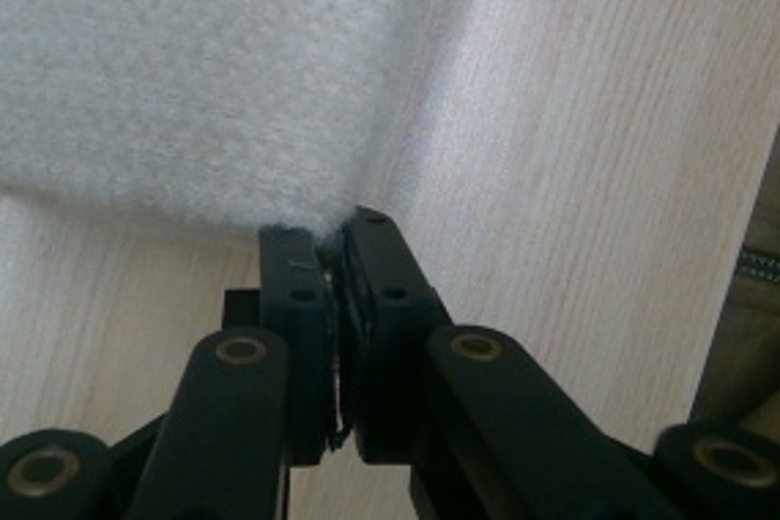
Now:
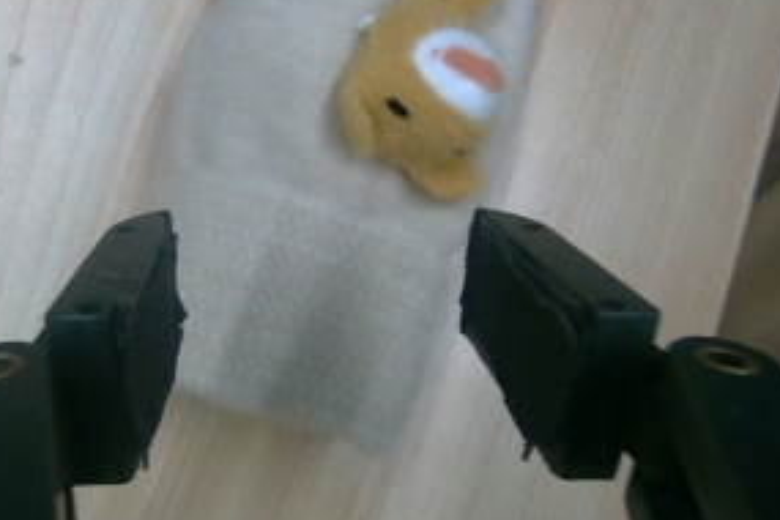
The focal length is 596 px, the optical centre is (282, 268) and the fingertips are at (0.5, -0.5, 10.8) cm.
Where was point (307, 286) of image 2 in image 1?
[186, 0]
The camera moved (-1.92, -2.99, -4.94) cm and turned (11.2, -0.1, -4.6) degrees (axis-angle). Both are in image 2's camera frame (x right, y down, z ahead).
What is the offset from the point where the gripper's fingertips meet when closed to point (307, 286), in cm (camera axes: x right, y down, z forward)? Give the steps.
Match in image 1: (186, 0)
Lens distortion: small
Without the rotation = (186, 0) rotated by (-11.2, 0.1, 4.6) degrees = (209, 124)
Shift in y = 124 − 286 = -162 px
Pixels from centre = 124 − 268 = -144 px
Depth = (focal length × move down − pixels from centre × move ahead) / shift = (596 × (-2.99) − (-144) × (-4.94)) / (-162) = (-1782.04 − 711.36) / (-162) = -2493.4 / (-162) = 15.4 cm
Right of the camera = (x − centre x) × depth / focal length = (307 − 282) × 15.4 / 596 = 0.6 cm
Down from the camera = (y − centre y) × depth / focal length = (286 − 268) × 15.4 / 596 = 0.5 cm
From the fingertips = (right, down, depth) − fingertips = (0.6, 0.5, 15.4) − (0.5, -0.5, 10.8) = (0.1, 1.0, 4.6) cm
Between the fingers? no
